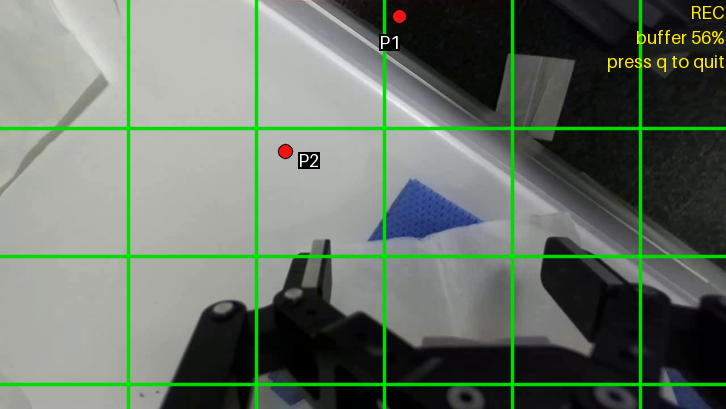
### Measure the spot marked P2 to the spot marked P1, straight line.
36.3 in

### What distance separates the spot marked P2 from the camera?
8.7 in

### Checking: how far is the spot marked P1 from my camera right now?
39.7 in

